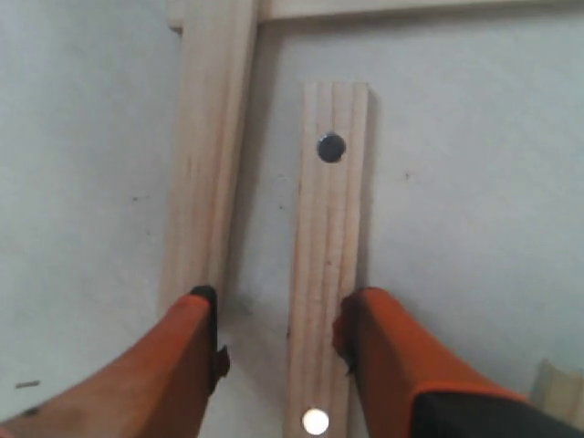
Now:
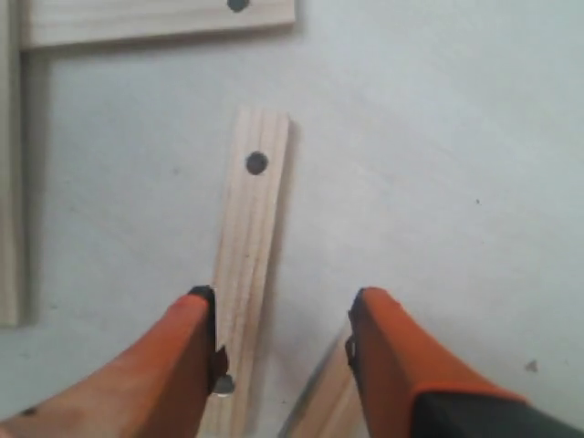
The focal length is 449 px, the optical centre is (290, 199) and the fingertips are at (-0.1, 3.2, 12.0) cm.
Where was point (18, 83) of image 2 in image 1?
[251, 58]
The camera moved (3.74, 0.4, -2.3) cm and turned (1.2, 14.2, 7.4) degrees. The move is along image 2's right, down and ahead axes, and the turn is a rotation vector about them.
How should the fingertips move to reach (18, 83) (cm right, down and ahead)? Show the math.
Same point in image 1: (251, 58)
Lens distortion: small
Corrected for the turn = (251, 58) rotated by (-1.2, -14.2, -7.4) degrees = (116, 74)
Disparity in x = 116 - 18 = 98 px
Pixels from centre = 116 - 290 = -174 px
Depth = (focal length × move right - pixels from centre × move ahead) / disparity = (449 × 3.74 - (-174) × (-2.3)) / 98 = (1679.26 - 400.2) / 98 = 1279.06 / 98 = 13.1 cm
Right of the camera = (x - centre x) × depth / focal length = (18 - 290) × 13.1 / 449 = -7.9 cm
Down from the camera = (y - centre y) × depth / focal length = (83 - 199) × 13.1 / 449 = -3.4 cm
From the fingertips = (right, down, depth) - fingertips = (-7.9, -3.4, 13.1) - (-0.1, 3.2, 12.0) = (-7.8, -6.6, 1.1) cm
Between the fingers? no
